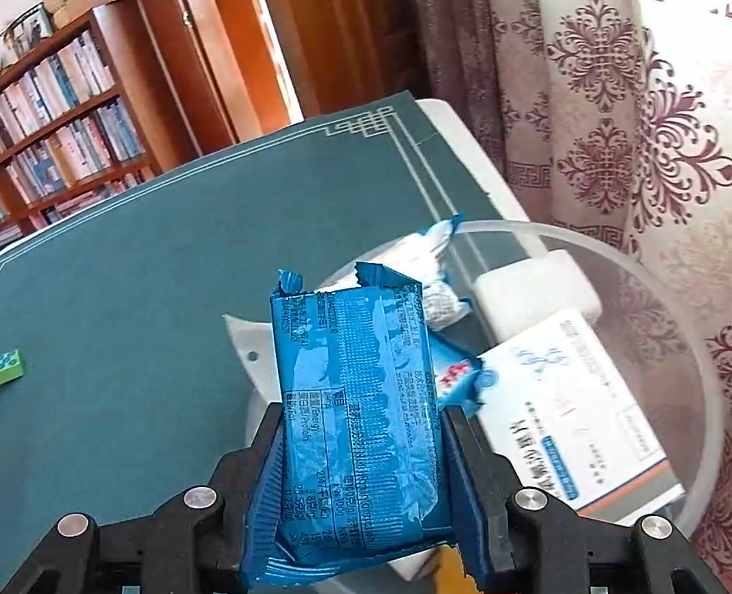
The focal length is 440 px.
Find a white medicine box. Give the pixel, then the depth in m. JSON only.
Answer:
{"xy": [575, 417], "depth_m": 0.158}

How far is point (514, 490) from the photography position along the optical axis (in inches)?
3.16

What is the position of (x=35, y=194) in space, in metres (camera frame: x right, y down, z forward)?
(-1.294, -0.405, 1.315)

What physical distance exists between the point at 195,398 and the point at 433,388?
7.77 inches

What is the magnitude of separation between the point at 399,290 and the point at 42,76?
1579 millimetres

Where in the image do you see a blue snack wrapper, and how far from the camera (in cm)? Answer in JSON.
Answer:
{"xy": [355, 410], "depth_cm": 10.8}

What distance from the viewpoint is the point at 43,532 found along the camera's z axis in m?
0.201

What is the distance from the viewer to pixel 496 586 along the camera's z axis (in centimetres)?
6.2

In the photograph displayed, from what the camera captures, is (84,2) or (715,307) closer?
(715,307)

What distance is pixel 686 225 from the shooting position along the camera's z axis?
0.230 meters

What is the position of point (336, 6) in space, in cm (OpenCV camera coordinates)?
(-4.5, -45.5, 57.4)

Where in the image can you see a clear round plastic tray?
(710, 388)

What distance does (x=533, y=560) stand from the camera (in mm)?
62

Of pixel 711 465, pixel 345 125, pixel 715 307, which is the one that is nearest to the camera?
pixel 711 465

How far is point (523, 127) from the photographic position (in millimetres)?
677

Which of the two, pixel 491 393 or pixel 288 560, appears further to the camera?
pixel 491 393

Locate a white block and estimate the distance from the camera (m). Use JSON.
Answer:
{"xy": [533, 289], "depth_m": 0.213}

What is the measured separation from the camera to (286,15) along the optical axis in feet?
1.603

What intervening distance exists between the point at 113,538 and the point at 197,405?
19.9cm

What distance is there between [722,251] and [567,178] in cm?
33.4

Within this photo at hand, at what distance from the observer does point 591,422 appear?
154mm
